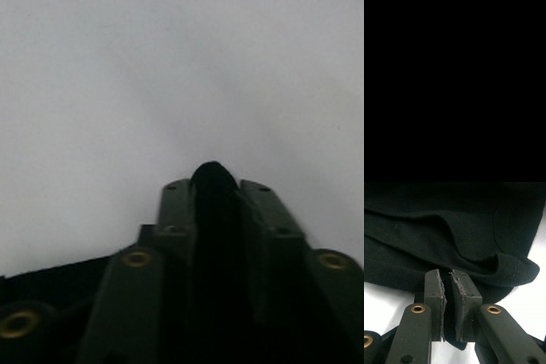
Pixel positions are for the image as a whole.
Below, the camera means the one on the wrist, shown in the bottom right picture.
The cloth at (422, 239) has a depth from the camera of 5.8 inches.
The 3D distance between the surface at (497, 327) and the cloth at (422, 239) comes to 4.3 inches.
Between the surface at (434, 264) and the surface at (450, 308), the object deeper in the scene is the surface at (434, 264).
Depth-wise, of the surface at (368, 283) and the surface at (497, 327), the nearer is the surface at (497, 327).
Measured from the camera, the surface at (425, 190) is 7.1 inches away.
A straight line from the surface at (478, 218) to the surface at (389, 195) would be 3.9 inches long.
